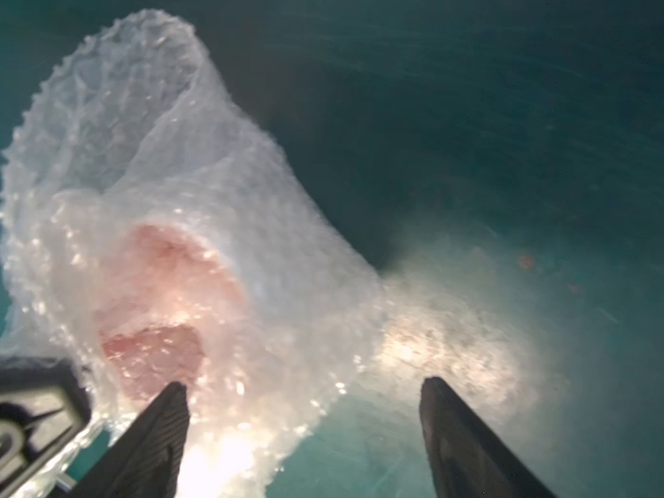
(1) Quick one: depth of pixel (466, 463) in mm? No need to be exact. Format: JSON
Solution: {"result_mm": 80}
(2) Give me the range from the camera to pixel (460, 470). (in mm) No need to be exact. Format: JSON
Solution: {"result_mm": 87}
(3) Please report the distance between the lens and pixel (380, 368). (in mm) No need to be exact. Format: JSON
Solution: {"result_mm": 181}
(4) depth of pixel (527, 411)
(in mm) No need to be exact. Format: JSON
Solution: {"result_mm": 163}
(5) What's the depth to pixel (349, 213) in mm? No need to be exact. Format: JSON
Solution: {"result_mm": 169}
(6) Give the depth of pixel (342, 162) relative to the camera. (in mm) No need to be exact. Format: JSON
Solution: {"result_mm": 165}
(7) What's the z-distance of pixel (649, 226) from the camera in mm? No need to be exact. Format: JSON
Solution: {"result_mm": 136}
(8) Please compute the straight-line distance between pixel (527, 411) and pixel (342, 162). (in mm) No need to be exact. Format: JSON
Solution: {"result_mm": 137}
